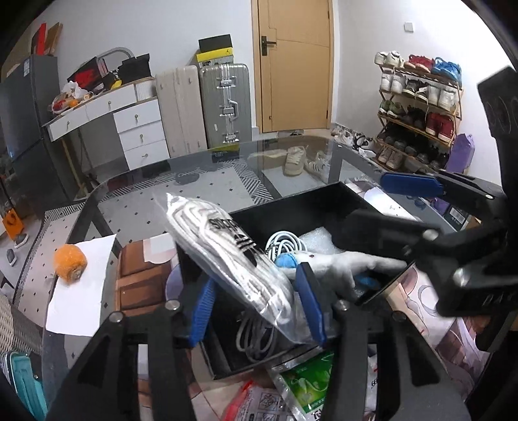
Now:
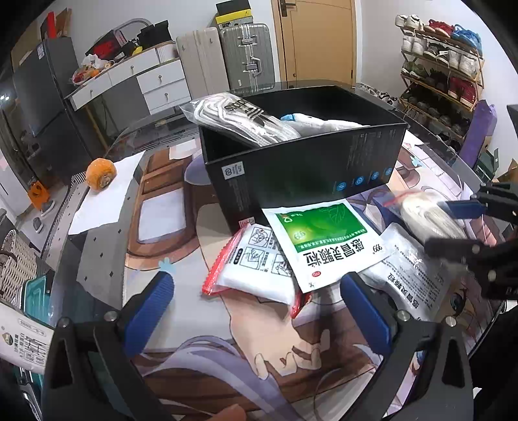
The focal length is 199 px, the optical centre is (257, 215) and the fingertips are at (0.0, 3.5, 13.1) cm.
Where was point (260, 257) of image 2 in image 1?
[271, 419]
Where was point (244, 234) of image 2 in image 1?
[252, 398]
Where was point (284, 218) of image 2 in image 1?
[290, 378]
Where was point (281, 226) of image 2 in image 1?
[288, 388]
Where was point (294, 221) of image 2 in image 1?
[300, 380]
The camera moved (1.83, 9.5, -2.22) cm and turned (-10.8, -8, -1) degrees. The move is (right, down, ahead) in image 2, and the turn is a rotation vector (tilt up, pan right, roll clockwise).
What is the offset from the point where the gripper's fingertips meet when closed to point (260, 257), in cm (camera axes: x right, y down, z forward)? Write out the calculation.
Same point in image 1: (271, 419)
Lens distortion: too large to triangulate
Depth by eye ≈ 12.5 cm
Right of the camera = (x - centre x) × depth / focal length = (260 - 257) × 12.5 / 199 = 0.2 cm
Down from the camera = (y - centre y) × depth / focal length = (257 - 215) × 12.5 / 199 = 2.6 cm
From the fingertips = (right, down, depth) - fingertips = (0.2, 2.6, 12.5) - (0.0, 3.5, 13.1) = (0.2, -0.9, -0.6) cm
Is that point where the fingertips would close? yes
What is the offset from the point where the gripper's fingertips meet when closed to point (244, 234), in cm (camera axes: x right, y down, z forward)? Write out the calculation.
Same point in image 1: (252, 398)
Lens distortion: too large to triangulate
Depth by eye ≈ 13.8 cm
Right of the camera = (x - centre x) × depth / focal length = (244 - 257) × 13.8 / 199 = -0.9 cm
Down from the camera = (y - centre y) × depth / focal length = (234 - 215) × 13.8 / 199 = 1.3 cm
From the fingertips = (right, down, depth) - fingertips = (-0.9, 1.3, 13.8) - (0.0, 3.5, 13.1) = (-0.9, -2.2, 0.7) cm
Is that point where the fingertips would close? no
